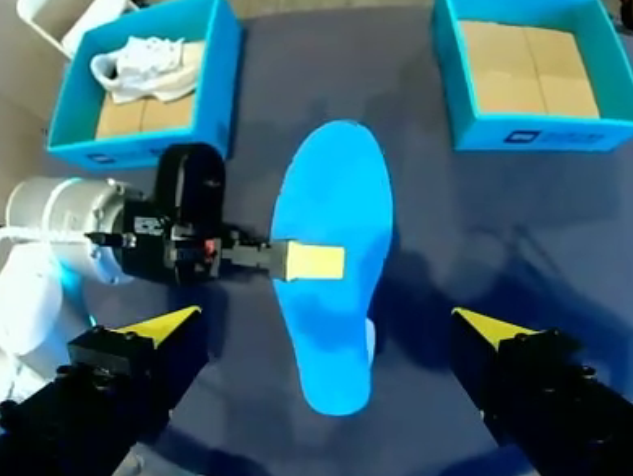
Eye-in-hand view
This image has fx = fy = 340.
Q: Which is nearer to us in this shot, point 421,458 or the insole at 335,197?
A: The insole at 335,197.
Q: Where along the depth axis is point 583,265, counting from the camera?
A: 49.3 centimetres.
Q: Estimate how far from the lens point 476,88 is.
A: 54.4 centimetres.
